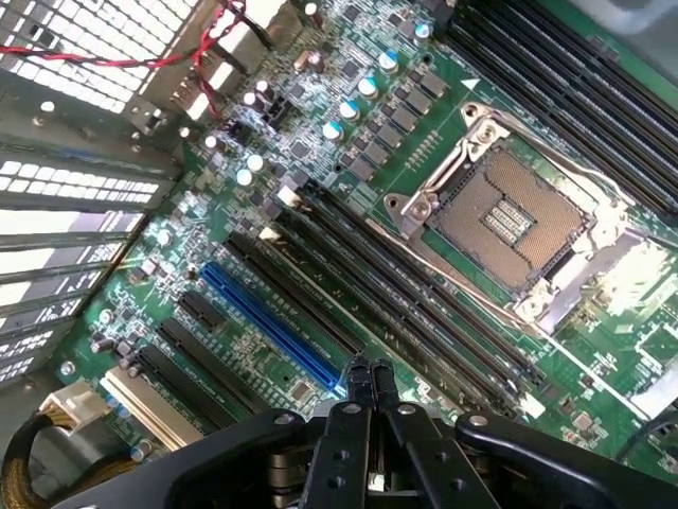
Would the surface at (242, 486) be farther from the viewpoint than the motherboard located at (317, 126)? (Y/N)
N.
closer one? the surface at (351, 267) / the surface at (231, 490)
The surface at (231, 490).
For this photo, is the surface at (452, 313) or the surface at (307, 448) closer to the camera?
The surface at (307, 448).
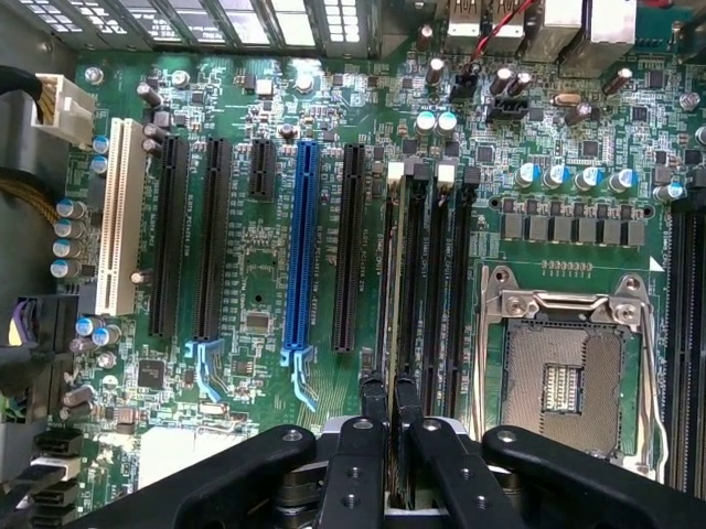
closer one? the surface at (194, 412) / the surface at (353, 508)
The surface at (353, 508).
